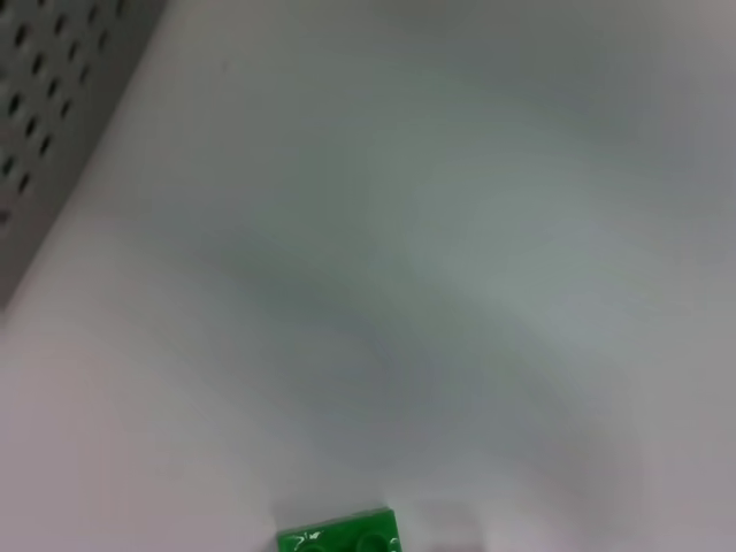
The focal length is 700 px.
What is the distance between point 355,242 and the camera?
21.0cm

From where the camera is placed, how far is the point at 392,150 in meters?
0.218

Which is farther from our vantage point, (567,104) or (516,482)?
(567,104)

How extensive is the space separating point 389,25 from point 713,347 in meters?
0.143

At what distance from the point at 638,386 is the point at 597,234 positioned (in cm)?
4.8

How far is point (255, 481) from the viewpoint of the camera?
7.54 inches

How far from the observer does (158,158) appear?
0.683 feet

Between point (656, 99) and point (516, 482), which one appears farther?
point (656, 99)

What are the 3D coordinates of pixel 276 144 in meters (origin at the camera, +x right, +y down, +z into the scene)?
(-0.026, -0.042, 0.214)

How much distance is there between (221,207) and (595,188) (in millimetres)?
117

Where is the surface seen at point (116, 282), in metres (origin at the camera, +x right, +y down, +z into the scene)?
(-0.069, 0.001, 0.199)

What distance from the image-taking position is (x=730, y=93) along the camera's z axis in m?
0.237

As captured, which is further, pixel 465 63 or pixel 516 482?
pixel 465 63

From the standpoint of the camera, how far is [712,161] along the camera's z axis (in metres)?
0.231

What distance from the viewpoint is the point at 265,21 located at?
223mm

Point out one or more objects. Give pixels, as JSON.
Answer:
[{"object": "green block", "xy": [339, 538]}]

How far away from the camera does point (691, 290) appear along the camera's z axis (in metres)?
0.220

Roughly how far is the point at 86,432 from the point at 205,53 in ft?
0.385
